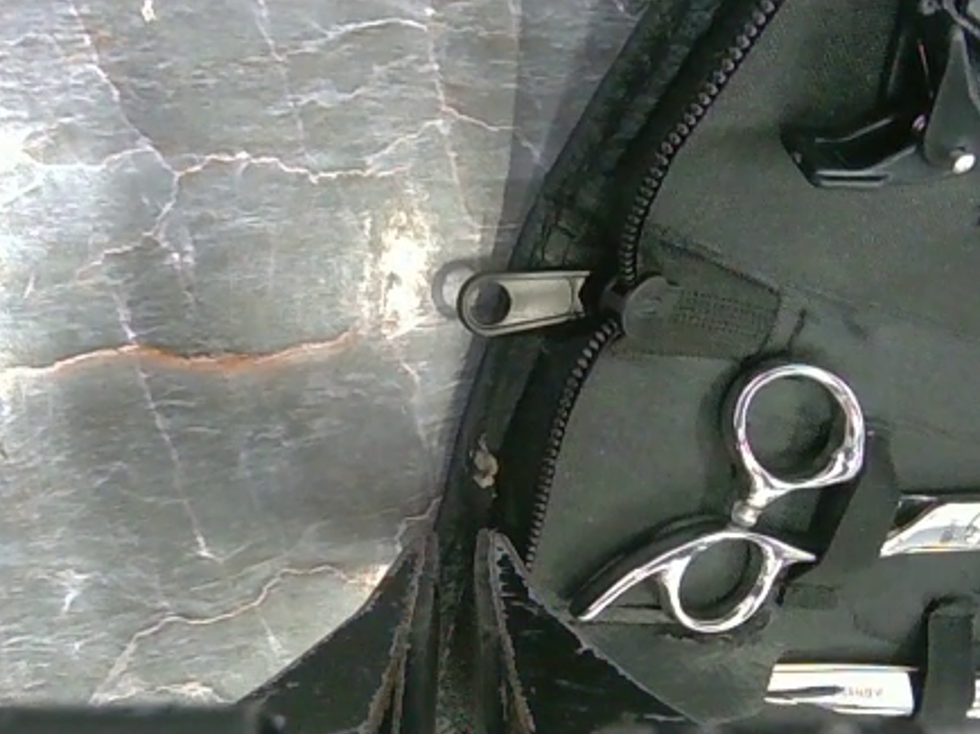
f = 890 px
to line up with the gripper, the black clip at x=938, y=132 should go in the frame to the left.
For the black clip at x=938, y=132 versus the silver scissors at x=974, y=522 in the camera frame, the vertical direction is up.
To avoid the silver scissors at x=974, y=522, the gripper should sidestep left.
